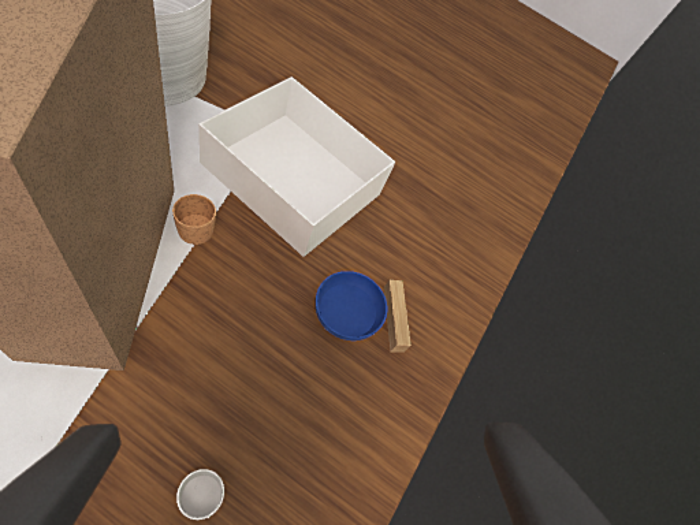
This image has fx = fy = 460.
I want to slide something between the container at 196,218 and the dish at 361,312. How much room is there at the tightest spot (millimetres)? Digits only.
113
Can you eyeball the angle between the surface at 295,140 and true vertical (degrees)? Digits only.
90
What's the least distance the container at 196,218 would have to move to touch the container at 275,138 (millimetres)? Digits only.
40
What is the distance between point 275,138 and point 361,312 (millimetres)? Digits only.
229
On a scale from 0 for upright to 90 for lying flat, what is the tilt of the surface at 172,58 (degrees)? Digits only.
4
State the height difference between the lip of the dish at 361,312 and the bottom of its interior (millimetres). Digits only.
15
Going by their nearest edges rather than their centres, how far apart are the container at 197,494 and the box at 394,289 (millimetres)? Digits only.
180
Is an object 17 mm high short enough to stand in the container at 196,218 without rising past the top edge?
yes
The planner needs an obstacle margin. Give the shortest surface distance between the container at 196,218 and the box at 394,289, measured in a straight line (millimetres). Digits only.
175
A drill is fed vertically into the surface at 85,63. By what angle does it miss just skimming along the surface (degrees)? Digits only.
0
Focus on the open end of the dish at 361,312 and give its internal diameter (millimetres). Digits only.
66
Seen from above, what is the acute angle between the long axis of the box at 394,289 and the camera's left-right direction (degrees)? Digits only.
87
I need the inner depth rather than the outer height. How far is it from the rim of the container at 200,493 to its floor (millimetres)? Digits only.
20
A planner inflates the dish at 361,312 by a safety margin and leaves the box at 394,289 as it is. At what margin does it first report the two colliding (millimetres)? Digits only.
4
